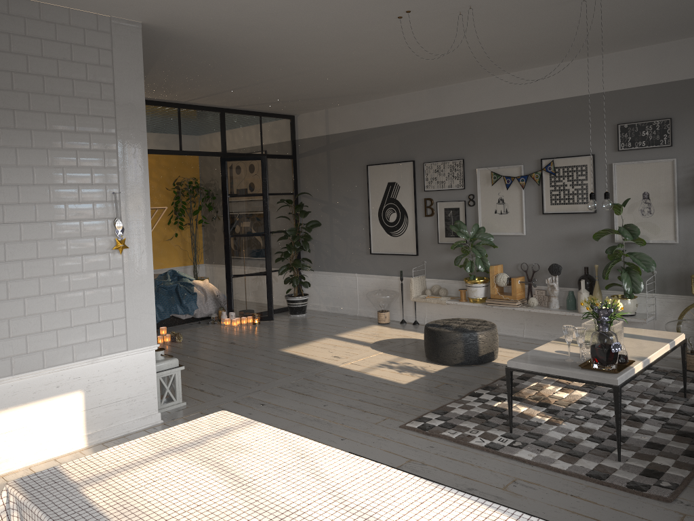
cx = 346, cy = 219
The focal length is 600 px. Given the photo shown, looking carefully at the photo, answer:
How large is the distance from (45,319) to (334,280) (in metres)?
5.27

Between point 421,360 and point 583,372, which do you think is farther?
point 421,360

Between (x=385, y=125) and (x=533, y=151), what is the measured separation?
7.13ft

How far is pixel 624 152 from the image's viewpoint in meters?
6.00

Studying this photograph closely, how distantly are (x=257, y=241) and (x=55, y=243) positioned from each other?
4437 mm

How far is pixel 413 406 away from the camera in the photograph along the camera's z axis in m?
4.66

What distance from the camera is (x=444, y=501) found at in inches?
63.2

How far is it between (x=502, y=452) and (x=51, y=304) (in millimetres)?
3051

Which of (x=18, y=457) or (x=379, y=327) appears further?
(x=379, y=327)

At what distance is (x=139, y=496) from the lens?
1703 millimetres

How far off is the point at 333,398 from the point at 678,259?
3.53 meters

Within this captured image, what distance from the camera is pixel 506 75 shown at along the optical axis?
6833mm

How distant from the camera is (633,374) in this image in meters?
3.69

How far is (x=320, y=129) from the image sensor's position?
8.93 metres

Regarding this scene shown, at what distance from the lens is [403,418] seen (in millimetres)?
4417

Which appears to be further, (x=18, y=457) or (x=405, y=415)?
(x=405, y=415)

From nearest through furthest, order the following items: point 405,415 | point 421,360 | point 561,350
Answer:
1. point 561,350
2. point 405,415
3. point 421,360

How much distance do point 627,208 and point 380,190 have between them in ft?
10.5

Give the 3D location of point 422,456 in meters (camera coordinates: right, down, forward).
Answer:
(0.47, 1.48, 3.74)

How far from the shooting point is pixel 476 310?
7249 mm

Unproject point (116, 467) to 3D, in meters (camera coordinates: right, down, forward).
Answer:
(-0.73, 0.79, 1.91)

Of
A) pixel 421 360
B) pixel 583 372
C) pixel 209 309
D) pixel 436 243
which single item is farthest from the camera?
pixel 209 309

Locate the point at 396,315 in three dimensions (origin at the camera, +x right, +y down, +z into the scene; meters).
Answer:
(0.66, 1.30, 8.08)
